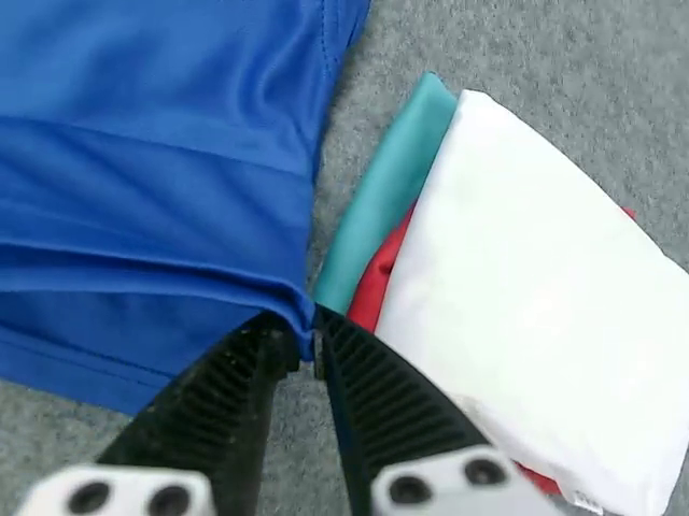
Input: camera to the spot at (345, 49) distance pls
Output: 22.3 centimetres
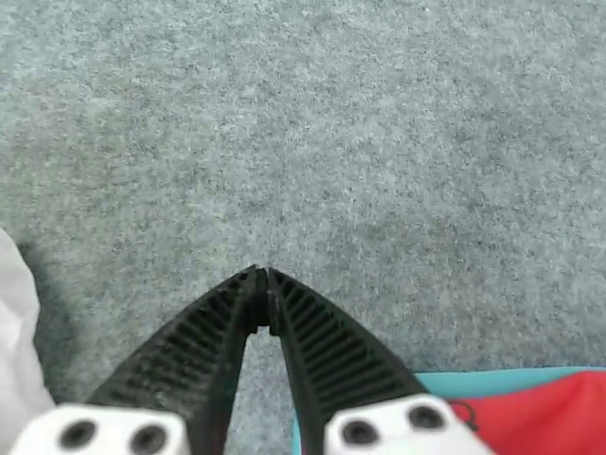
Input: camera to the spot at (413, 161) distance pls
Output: 20.8 centimetres
